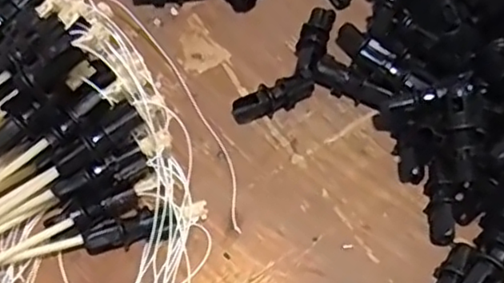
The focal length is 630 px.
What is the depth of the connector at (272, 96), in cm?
50.6
